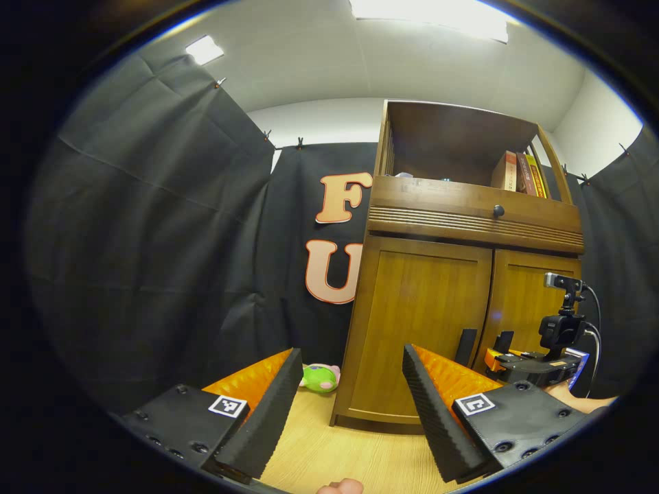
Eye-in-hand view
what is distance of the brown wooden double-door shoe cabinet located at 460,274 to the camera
40.6 cm.
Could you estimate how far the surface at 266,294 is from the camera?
111.6 cm.
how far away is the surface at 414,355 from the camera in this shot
12.4 cm.
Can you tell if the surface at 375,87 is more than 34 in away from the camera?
Yes.
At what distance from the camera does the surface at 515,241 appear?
35.7 cm.
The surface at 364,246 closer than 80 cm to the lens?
Yes.
